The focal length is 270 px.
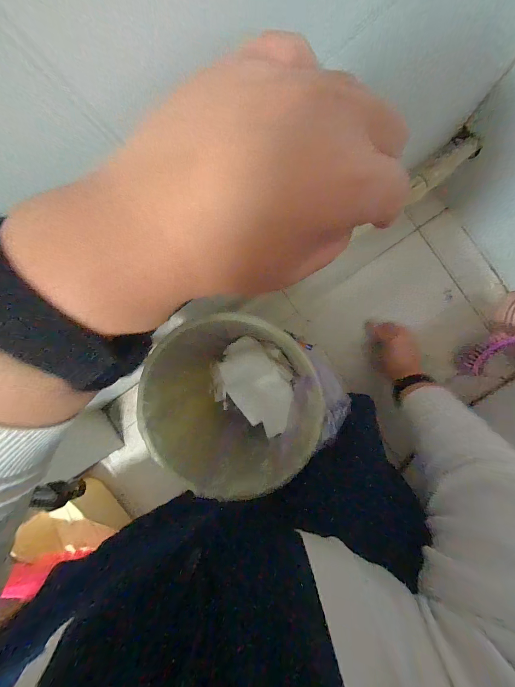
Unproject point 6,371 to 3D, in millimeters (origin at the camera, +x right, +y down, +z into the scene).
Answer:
(-81, 9, 87)

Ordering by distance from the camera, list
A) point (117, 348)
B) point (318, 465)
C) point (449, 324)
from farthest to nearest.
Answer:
point (449, 324) > point (318, 465) > point (117, 348)

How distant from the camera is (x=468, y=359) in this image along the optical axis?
1.589ft

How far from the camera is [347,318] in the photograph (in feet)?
1.799

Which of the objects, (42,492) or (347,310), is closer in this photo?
(42,492)

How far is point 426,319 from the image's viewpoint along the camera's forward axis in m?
0.531

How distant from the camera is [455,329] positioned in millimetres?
523

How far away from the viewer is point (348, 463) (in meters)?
0.316

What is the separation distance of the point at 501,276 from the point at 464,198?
0.157m

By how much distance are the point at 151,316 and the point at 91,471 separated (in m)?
0.655

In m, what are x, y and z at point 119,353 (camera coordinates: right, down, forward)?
(-0.061, 0.004, 0.121)

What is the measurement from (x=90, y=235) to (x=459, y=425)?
39.2 centimetres

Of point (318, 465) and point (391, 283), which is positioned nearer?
point (318, 465)

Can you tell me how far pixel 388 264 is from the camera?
0.536 meters

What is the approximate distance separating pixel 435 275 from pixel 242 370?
0.417 m

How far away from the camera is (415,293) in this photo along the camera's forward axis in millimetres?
529

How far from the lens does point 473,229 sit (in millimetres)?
494

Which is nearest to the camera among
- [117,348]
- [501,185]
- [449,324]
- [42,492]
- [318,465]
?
[117,348]

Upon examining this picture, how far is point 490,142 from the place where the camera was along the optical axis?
0.417 m

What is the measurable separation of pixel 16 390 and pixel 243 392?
0.358 m

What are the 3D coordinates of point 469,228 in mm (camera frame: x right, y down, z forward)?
(390, -211, 497)

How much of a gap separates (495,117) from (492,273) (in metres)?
0.242

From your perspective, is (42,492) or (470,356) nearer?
(42,492)
